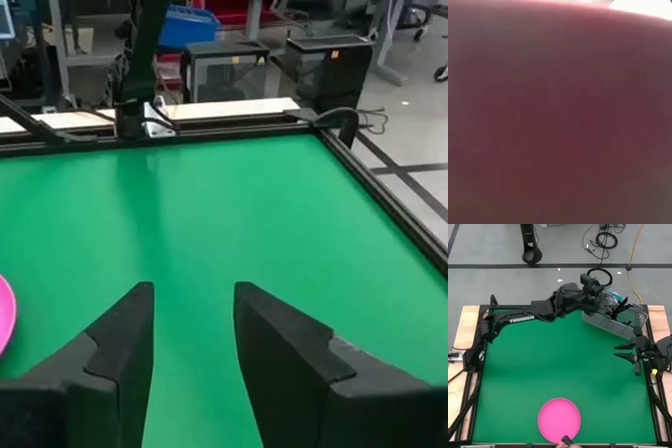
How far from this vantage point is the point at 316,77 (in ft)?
8.492

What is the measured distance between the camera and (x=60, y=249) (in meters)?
0.521

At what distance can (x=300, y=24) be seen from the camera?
3.500 meters

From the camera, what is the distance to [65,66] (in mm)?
2550

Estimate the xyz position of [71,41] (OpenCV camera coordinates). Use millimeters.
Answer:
(-1102, -1324, 2780)

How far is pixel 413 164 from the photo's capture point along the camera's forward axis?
257.2 cm

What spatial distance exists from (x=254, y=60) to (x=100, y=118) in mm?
1871

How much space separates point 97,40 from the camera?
281.9 centimetres

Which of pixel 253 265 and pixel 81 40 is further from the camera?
pixel 81 40

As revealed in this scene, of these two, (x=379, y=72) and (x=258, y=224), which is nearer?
(x=258, y=224)

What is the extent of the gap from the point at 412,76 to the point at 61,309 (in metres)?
3.990

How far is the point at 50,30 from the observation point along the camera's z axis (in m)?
2.655

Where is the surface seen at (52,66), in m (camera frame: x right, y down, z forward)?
(-1.213, -1.122, 2.707)

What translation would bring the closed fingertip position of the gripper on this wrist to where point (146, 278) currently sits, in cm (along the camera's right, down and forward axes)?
(-9.1, 4.9, 39.1)

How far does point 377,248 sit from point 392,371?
0.554 metres

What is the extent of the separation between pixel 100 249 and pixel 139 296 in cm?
46.2

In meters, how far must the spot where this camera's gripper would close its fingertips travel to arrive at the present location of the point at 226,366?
0.335

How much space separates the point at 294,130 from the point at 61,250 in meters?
0.521

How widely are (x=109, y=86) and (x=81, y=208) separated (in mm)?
240

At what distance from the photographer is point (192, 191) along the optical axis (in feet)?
2.154

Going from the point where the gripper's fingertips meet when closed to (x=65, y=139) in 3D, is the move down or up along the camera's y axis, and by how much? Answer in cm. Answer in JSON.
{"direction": "up", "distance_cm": 17.4}

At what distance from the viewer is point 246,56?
7.992ft

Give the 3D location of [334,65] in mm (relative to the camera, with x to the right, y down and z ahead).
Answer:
(652, -964, 2591)

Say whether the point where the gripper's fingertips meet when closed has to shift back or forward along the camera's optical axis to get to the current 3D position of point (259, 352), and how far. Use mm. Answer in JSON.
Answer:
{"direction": "back", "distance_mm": 22}

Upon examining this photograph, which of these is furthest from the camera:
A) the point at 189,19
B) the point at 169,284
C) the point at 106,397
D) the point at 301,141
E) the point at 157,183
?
the point at 189,19

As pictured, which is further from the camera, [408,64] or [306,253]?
[408,64]

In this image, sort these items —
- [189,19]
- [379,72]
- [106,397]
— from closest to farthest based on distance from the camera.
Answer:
[106,397], [189,19], [379,72]
